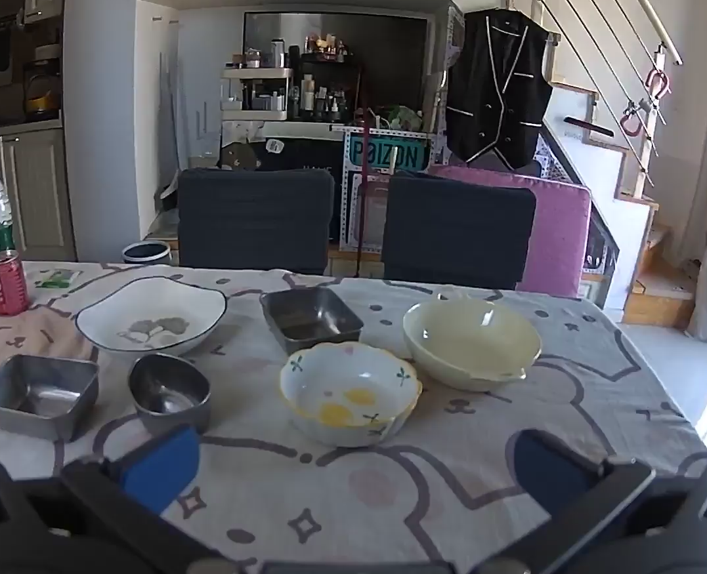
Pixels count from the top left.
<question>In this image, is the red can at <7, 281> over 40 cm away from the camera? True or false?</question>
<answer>true</answer>
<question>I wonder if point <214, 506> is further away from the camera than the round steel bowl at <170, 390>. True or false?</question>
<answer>false</answer>
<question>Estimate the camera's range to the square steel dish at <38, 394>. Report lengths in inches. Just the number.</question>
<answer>19.3</answer>
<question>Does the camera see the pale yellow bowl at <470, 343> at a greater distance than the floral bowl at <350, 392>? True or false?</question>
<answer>true</answer>
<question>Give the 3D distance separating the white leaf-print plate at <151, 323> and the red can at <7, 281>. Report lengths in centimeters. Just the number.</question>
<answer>25.6</answer>
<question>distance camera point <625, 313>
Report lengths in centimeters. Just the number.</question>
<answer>242.9</answer>
